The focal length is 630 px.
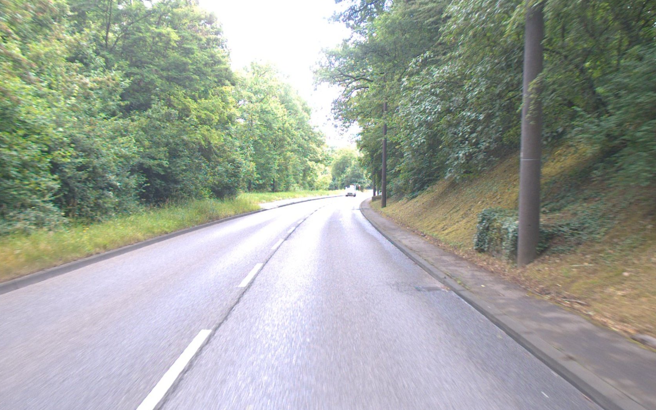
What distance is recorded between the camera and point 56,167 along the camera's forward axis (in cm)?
1528

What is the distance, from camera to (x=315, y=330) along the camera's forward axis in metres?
6.97

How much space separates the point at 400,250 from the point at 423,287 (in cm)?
603

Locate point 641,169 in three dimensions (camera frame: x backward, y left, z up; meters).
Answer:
(-8.96, -4.46, 0.49)

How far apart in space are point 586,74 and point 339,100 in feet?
128

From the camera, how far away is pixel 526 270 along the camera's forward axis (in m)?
10.6

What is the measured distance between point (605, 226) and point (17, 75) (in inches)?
383

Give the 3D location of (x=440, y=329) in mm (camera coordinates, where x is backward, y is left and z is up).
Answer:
(-7056, -1253, -1323)

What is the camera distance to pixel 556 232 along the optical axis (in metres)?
11.2

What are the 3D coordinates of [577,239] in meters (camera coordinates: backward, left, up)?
(-10.74, -4.25, -0.56)

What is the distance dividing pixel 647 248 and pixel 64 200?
13910 mm

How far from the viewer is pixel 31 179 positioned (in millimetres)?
13264

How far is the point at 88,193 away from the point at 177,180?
8818mm

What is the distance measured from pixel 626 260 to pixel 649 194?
75.4 inches

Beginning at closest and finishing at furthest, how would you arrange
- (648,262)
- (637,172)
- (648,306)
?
(648,306) < (648,262) < (637,172)

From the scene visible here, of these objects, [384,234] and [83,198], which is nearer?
[83,198]

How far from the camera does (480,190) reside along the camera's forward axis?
70.2 ft

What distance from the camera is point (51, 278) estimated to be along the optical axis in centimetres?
1040

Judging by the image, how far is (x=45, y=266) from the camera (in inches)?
419

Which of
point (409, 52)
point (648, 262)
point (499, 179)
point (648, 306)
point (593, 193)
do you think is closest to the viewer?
point (648, 306)

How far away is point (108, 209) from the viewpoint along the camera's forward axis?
17717mm

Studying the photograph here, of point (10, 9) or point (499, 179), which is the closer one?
point (10, 9)

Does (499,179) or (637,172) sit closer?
(637,172)
